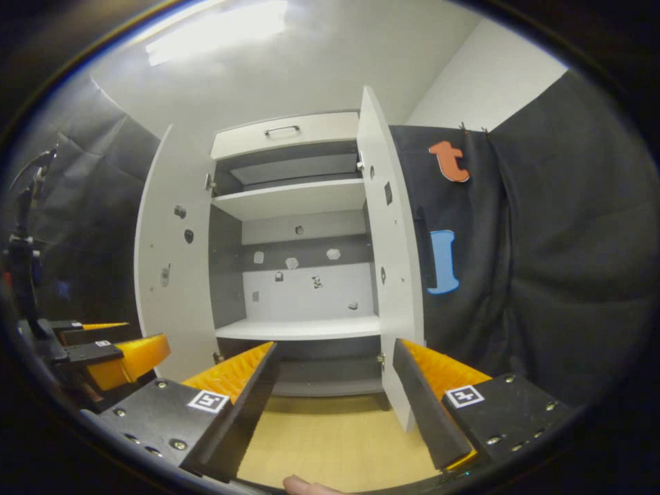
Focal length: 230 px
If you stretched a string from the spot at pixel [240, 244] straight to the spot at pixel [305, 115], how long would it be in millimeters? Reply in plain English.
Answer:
663 millimeters
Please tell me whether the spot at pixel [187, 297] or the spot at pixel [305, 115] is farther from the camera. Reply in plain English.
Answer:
The spot at pixel [305, 115] is further away.
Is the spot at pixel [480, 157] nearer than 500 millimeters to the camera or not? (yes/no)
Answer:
no
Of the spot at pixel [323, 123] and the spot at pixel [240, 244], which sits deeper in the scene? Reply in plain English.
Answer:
Farther: the spot at pixel [240, 244]
